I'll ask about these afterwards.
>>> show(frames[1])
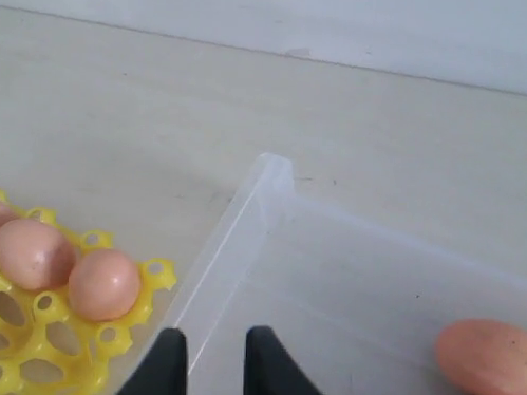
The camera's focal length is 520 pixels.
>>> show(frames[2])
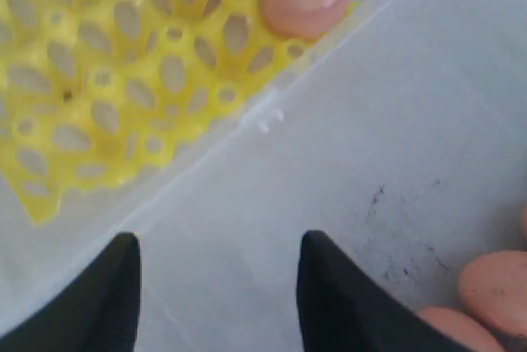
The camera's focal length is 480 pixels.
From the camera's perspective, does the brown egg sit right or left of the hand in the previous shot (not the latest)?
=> left
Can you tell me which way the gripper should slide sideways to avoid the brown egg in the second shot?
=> left
